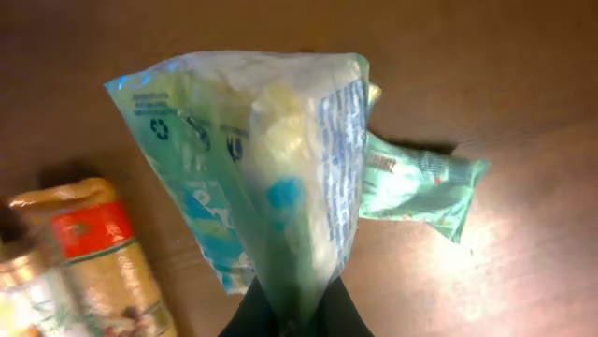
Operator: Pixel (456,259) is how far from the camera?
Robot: 33.2 cm
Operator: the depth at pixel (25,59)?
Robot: 27.1 cm
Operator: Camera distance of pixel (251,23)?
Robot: 27.1 cm
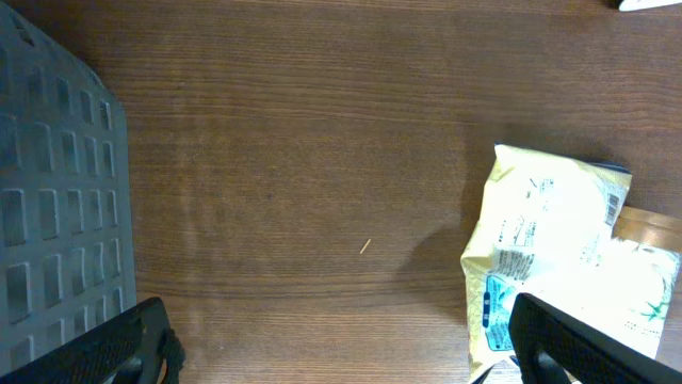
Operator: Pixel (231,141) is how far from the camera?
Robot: 31.6 cm
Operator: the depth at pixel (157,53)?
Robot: 31.5 cm
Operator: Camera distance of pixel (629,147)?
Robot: 32.6 cm
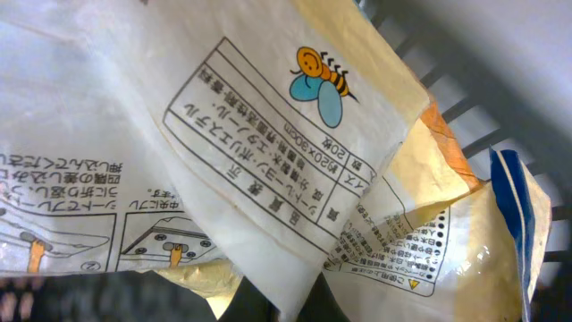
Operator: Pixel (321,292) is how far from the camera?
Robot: 6.8 cm
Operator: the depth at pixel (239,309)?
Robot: 6.2 cm
